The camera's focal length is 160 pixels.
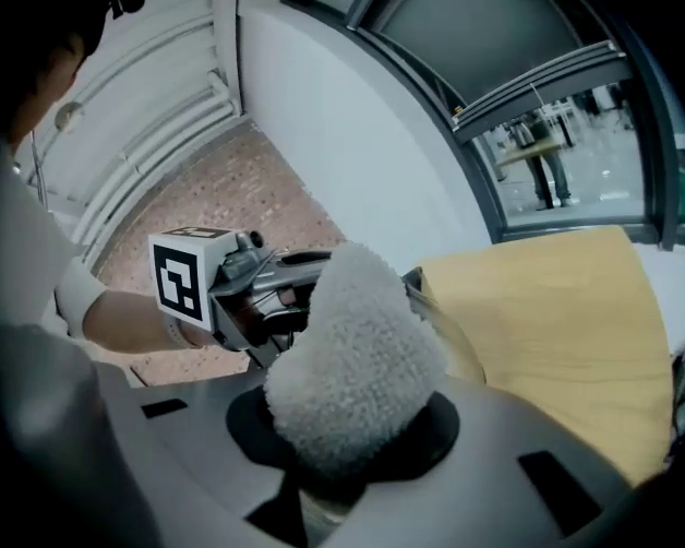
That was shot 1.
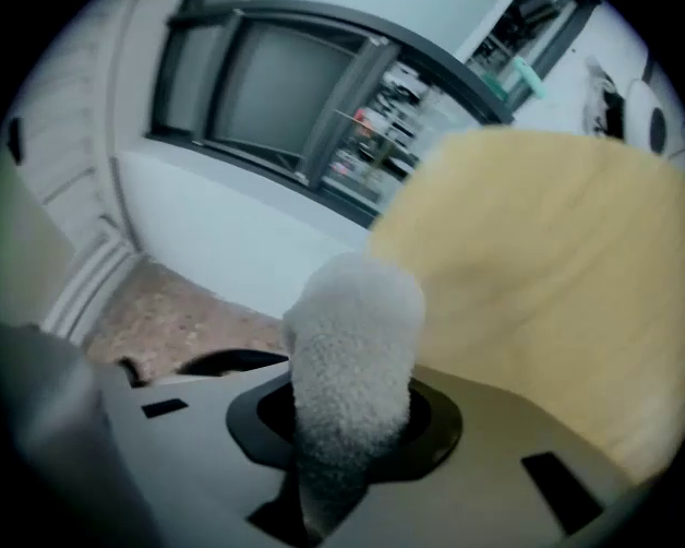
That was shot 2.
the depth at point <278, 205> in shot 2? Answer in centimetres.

around 73.4 cm

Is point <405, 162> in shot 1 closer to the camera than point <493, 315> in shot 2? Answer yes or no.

no

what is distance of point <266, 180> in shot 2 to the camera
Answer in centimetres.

around 80.8 cm

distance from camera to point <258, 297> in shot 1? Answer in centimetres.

around 11.6 cm

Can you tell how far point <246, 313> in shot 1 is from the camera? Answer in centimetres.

around 11.6 cm

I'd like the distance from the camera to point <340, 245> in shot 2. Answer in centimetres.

around 78.1 cm

